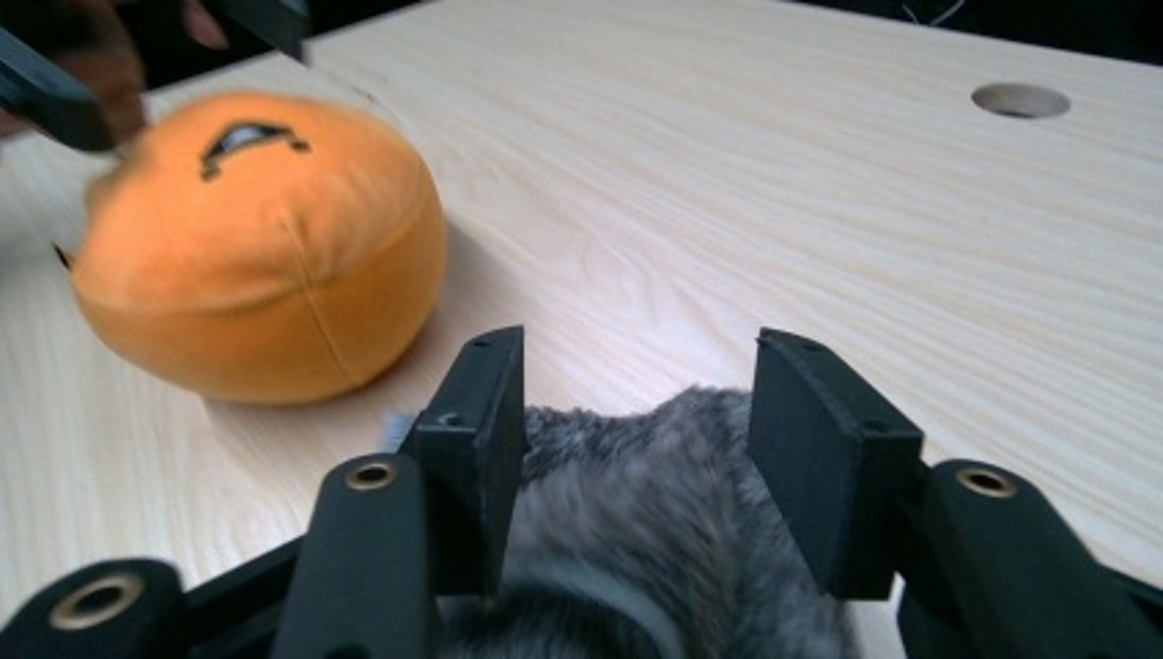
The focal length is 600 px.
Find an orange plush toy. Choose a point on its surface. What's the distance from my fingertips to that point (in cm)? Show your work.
Where the fingertips would meet: at (628, 364), depth ≈ 11.2 cm
Orange plush toy: at (259, 259), depth ≈ 17.2 cm
Forward = object depth - fingertip depth = 17.2 - 11.2 = 6.0 cm
Right of the fingertips ≈ -10.2 cm
Down from the fingertips ≈ -2.7 cm
Total distance = √(forward² + right² + down²) = √(6.0² + (-10.2)² + (-2.7)²) = 12.1 cm
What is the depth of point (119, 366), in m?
0.263
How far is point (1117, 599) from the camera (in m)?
0.049
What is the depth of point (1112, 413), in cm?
19.3
